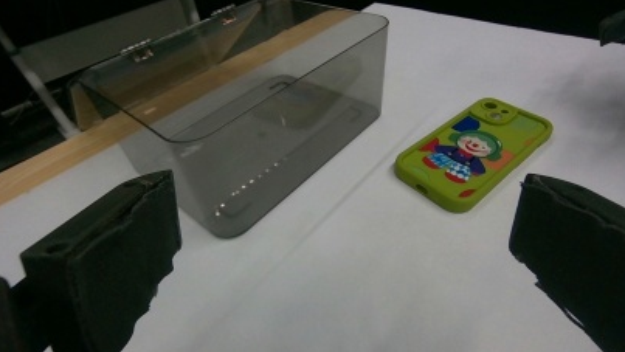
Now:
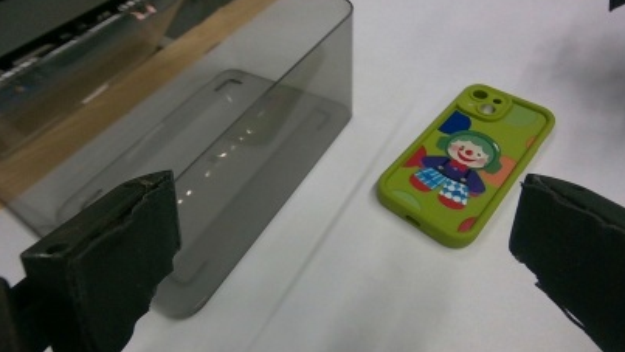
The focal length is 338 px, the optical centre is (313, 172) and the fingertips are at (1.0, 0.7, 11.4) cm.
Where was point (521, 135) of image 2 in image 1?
[522, 137]
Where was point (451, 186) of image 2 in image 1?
[456, 166]
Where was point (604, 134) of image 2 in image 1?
[596, 144]
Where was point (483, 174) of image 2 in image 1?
[485, 161]
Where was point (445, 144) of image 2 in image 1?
[456, 138]
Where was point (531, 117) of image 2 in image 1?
[532, 124]
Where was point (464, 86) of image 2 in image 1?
[478, 98]
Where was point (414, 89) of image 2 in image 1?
[435, 100]
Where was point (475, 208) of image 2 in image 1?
[475, 183]
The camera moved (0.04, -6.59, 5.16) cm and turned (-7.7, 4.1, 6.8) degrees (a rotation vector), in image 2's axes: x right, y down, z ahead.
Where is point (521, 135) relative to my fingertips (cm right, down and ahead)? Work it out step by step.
Match in image 1: (522, 137)
Lens distortion: small
Corrected for the turn = (522, 137) rotated by (7.7, -4.1, -6.8) degrees = (487, 70)
Shift in y = 70 - 135 = -65 px
Pixels from centre = 70 - 172 = -102 px
Depth = (focal length · move down - pixels from centre · move ahead) / shift = (338 · (-6.59) - (-102) · 5.16) / (-65) = (-2227.42 - (-526.32)) / (-65) = -1701.1 / (-65) = 26.2 cm
Right of the camera ≈ 16.3 cm
Down from the camera ≈ -2.9 cm
Offset = (right, down, depth) - fingertips = (16.3, -2.9, 26.2) - (1.0, 0.7, 11.4) = (15.3, -3.6, 14.8) cm
If I closed now, would that point be between the fingertips? no
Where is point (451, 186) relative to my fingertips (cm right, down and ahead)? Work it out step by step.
Match in image 1: (456, 166)
Lens distortion: small
Corrected for the turn = (456, 166) rotated by (7.7, -4.1, -6.8) degrees = (426, 106)
Shift in y = 106 - 186 = -80 px
Pixels from centre = 106 - 172 = -66 px
Depth = (focal length · move down - pixels from centre · move ahead) / shift = (338 · (-6.59) - (-66) · 5.16) / (-80) = (-2227.42 - (-340.56)) / (-80) = -1886.86 / (-80) = 23.6 cm
Right of the camera = (x - centre x) · depth / focal length = (451 - 313) · 23.6 / 338 = 9.6 cm
Down from the camera = (y - centre y) · depth / focal length = (186 - 172) · 23.6 / 338 = 1.0 cm
Offset = (right, down, depth) - fingertips = (9.6, 1.0, 23.6) - (1.0, 0.7, 11.4) = (8.6, 0.3, 12.2) cm
If I closed now, would that point be between the fingertips? no
